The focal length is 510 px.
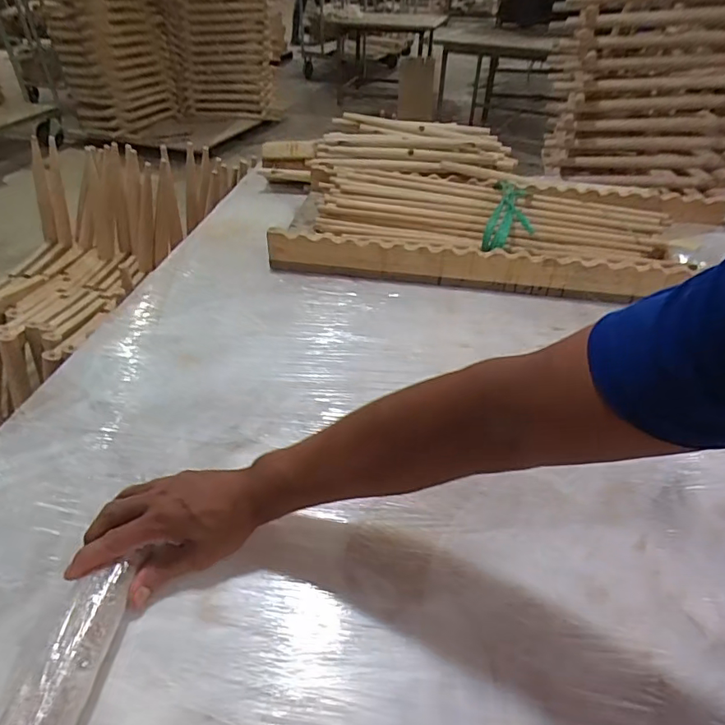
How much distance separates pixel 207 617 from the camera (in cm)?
44.7

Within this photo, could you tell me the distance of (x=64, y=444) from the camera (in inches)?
23.55

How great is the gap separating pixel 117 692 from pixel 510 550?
1.181 ft

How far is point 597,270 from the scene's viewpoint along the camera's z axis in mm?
839

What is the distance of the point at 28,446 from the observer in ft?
1.944

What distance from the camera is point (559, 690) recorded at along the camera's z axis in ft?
1.329

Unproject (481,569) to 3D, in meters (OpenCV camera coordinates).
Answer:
(0.113, 0.196, 0.486)

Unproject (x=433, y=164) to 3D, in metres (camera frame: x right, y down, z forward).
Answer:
(0.154, -0.428, 1.109)

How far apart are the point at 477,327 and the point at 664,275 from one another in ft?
1.098

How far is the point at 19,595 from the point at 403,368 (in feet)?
1.578

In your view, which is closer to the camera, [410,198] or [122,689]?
[122,689]

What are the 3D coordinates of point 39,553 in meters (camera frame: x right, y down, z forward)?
(-0.308, 0.182, 0.488)

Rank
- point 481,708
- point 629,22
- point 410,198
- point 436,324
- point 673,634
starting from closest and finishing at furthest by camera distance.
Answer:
point 481,708 < point 673,634 < point 436,324 < point 410,198 < point 629,22

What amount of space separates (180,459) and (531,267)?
61.8 centimetres

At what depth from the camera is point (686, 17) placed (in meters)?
1.623

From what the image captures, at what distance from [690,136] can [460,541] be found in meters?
1.994

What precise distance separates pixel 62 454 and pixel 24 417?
9.7 cm

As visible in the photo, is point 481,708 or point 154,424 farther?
point 154,424

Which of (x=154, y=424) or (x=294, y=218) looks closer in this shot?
(x=154, y=424)

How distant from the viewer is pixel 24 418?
631 mm

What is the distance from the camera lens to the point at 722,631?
0.445 m

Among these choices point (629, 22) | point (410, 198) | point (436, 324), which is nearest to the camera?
point (436, 324)

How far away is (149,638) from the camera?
1.426 feet
